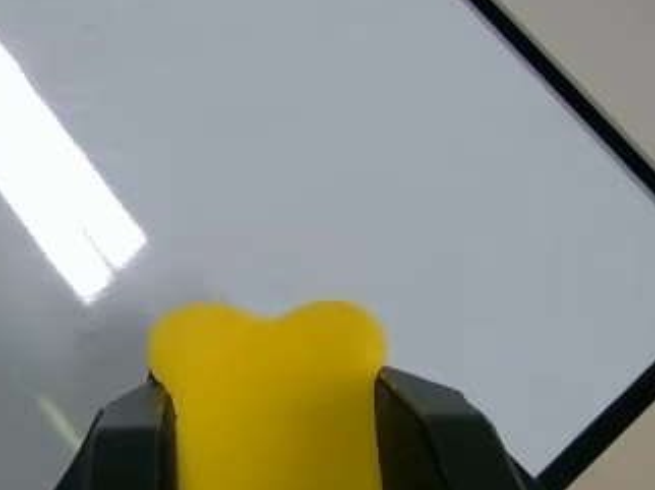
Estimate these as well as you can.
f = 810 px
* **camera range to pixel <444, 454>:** 0.08 metres.
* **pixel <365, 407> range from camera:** 0.10 metres.
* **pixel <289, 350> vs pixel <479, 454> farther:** Pixel <289, 350>.
